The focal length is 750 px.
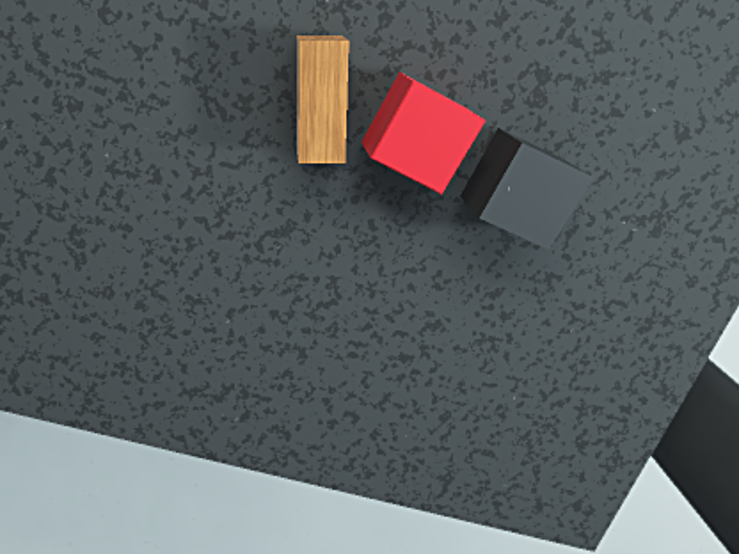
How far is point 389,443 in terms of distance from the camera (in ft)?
1.44

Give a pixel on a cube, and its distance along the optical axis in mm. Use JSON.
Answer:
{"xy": [421, 134], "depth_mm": 335}

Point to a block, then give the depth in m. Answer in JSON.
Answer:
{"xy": [322, 98], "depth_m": 0.331}

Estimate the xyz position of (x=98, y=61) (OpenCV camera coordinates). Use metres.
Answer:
(-0.127, -0.101, 0.340)

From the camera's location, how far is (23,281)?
374 millimetres

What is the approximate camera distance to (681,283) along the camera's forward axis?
0.42m

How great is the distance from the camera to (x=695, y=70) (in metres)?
0.38

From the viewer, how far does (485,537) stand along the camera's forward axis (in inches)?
62.30

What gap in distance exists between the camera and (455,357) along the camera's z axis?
42.2 centimetres

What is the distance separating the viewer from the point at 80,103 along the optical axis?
34.6 centimetres

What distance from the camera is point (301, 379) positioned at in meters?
0.41
